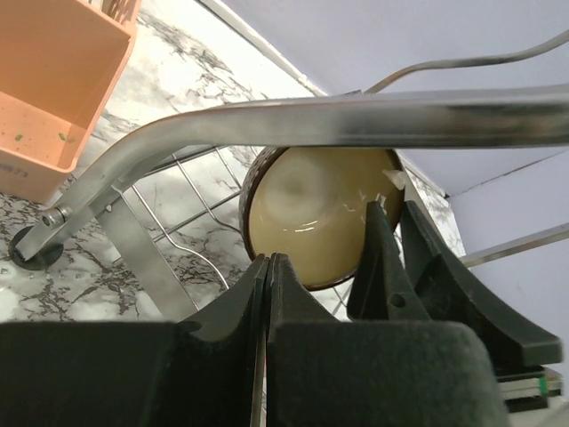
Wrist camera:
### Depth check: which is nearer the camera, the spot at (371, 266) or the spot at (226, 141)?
The spot at (226, 141).

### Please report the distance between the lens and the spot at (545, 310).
Approximately 693 millimetres.

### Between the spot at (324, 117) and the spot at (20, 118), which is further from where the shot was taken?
The spot at (20, 118).

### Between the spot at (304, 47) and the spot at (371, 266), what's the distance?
Approximately 379 millimetres.

